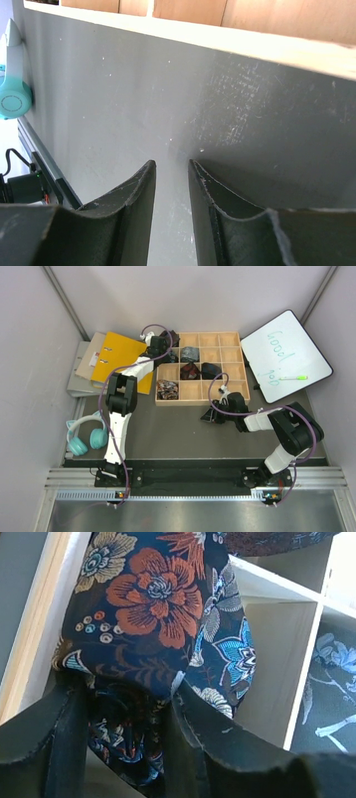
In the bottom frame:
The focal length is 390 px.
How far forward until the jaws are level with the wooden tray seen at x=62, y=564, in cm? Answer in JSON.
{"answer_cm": 1.3}
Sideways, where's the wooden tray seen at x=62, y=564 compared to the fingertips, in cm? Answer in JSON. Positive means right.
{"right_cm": -2.0}
